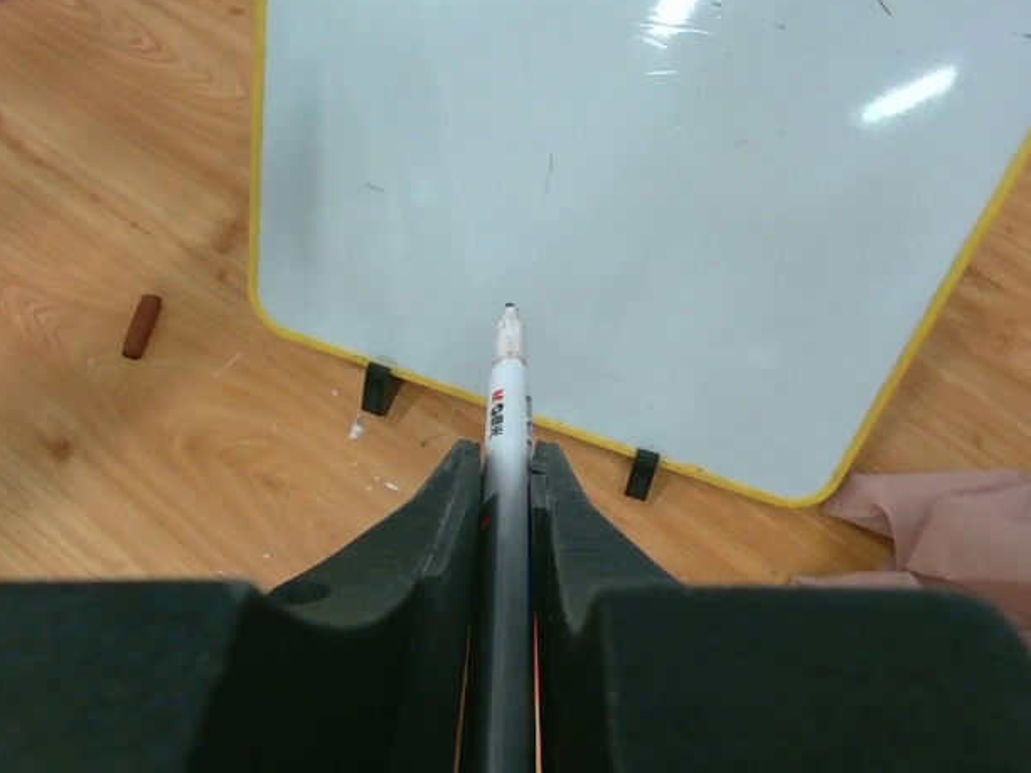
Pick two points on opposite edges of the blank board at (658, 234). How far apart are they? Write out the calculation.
True size ≈ 36.0 cm
Edges: (253, 234), (977, 234)
Size in pixels = 977 − 253 = 724 px
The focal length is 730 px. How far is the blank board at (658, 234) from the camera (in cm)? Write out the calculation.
Distance from the camera = focal length × true size ÷ size in pixels = 730 × 36.0 ÷ 724 = 36.3 cm
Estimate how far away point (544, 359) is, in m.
0.400
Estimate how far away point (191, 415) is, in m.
0.436
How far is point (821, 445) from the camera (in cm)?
38.7
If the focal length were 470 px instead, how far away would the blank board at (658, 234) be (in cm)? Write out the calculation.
Distance from the camera = focal length × true size ÷ size in pixels = 470 × 36.0 ÷ 724 = 23.4 cm
